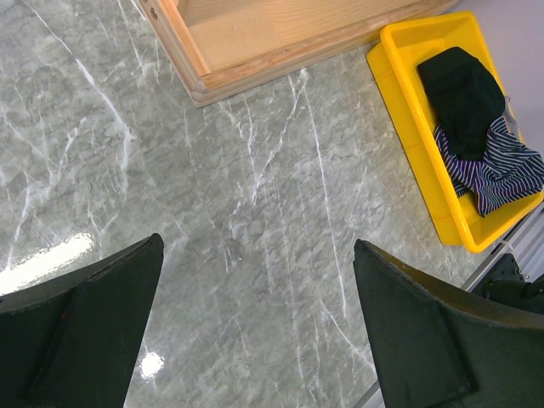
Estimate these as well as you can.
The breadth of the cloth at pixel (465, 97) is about 109 millimetres.
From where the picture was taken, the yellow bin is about 574 millimetres away.
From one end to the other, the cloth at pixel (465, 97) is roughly 176 millimetres.
